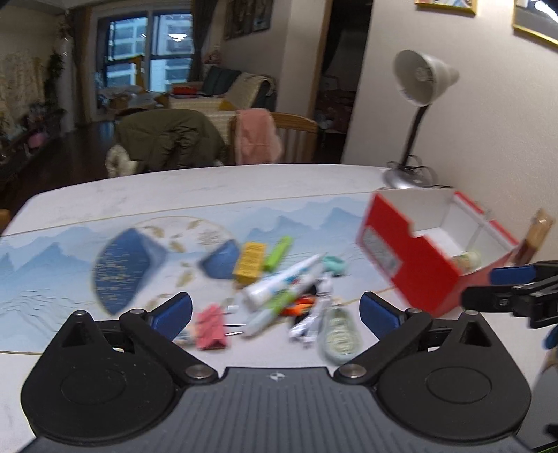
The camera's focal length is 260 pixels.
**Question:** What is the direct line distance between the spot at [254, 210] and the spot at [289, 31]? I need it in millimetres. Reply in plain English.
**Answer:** The 3D distance between the spot at [254, 210] and the spot at [289, 31] comes to 1915 millimetres.

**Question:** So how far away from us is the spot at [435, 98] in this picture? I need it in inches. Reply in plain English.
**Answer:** Measured from the camera, the spot at [435, 98] is 17.5 inches away.

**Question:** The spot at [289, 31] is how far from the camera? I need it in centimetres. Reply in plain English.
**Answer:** Along the camera's viewing axis, the spot at [289, 31] is 162.2 centimetres out.

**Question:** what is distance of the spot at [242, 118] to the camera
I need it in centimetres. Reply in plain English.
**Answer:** From the viewpoint of this photo, the spot at [242, 118] is 108.8 centimetres away.

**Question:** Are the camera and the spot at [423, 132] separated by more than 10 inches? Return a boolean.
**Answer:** True

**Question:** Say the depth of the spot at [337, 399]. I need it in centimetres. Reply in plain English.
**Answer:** From the viewpoint of this photo, the spot at [337, 399] is 4.9 centimetres away.

